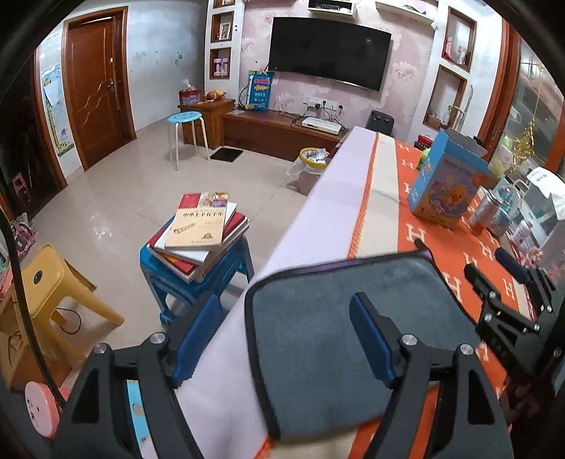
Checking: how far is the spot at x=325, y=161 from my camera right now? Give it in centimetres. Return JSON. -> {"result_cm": 142.1}
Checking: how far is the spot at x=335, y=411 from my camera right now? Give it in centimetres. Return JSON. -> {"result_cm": 14.1}
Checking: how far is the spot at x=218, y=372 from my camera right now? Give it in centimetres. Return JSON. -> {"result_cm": 17.6}
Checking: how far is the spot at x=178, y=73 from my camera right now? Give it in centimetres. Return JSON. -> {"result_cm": 235.7}
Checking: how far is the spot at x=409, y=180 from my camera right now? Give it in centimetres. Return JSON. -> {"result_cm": 48.0}
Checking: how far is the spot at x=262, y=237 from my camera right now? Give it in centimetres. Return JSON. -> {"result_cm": 131.4}
